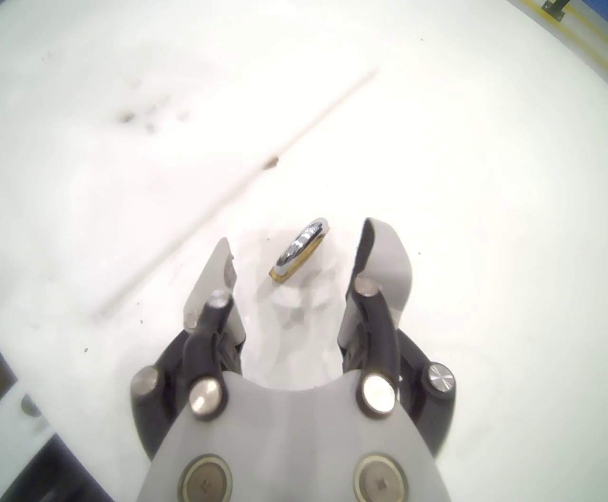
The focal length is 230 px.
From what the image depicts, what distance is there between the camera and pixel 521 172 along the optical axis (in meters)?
0.184

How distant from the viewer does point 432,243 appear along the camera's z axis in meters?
0.170

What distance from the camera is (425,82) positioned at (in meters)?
0.199

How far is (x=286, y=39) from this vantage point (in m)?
0.203

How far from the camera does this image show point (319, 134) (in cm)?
18.5

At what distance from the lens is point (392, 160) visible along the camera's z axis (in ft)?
0.599

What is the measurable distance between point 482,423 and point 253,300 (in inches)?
7.27

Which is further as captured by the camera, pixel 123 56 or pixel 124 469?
pixel 123 56

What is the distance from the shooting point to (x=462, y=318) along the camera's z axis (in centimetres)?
16.0

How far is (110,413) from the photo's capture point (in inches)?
5.49

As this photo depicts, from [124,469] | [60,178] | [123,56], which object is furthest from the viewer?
[123,56]

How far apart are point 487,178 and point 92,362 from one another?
328 millimetres

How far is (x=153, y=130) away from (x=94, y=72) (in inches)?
3.65

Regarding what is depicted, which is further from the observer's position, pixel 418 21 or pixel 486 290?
pixel 418 21

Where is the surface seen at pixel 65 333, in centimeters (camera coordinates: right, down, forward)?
(-16.7, 6.9, 14.8)

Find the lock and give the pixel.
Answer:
(304, 248)

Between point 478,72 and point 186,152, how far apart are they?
27.4 centimetres

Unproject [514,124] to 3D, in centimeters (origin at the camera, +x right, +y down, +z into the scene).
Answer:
(19.1, -10.0, 19.3)
